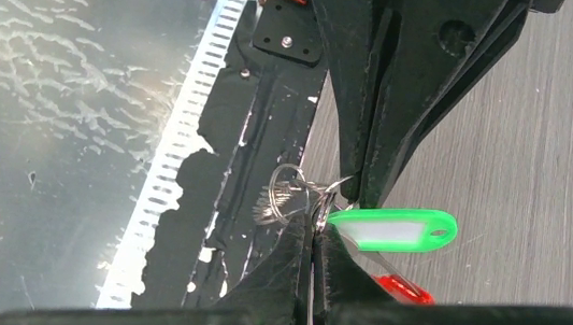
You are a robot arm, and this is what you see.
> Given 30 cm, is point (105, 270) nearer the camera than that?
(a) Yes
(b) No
b
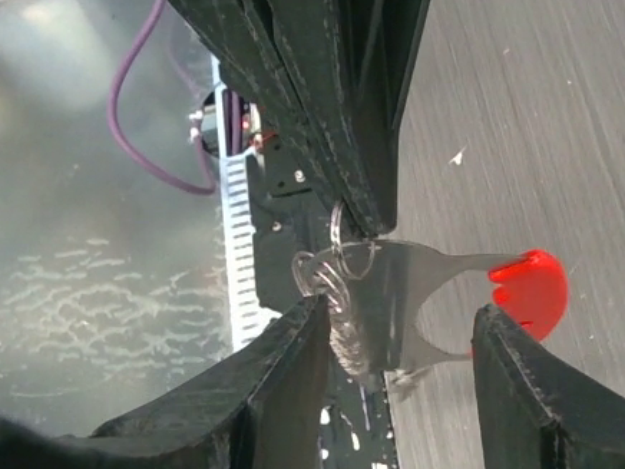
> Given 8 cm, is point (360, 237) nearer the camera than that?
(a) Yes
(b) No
b
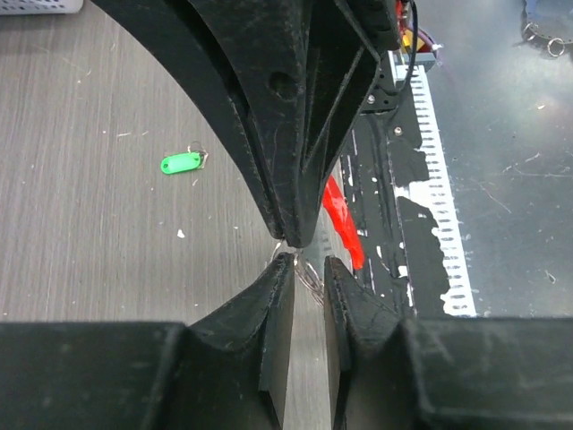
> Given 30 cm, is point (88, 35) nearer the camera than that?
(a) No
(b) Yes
a
